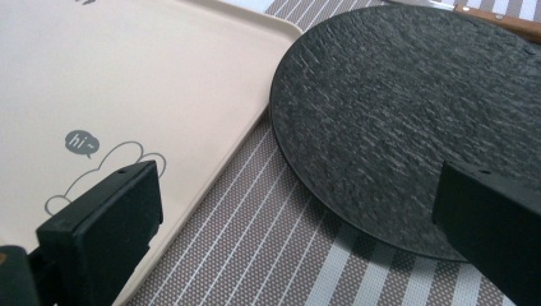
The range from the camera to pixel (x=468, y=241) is 79 mm.
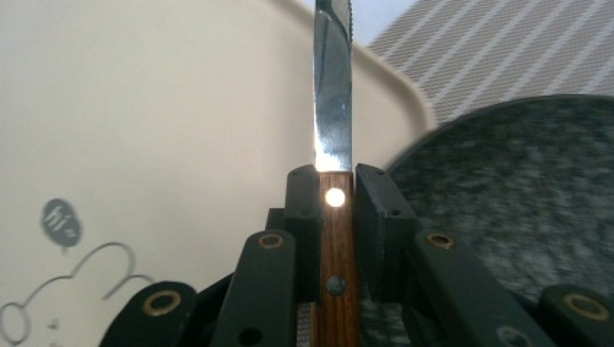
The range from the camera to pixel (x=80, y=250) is 163 mm.
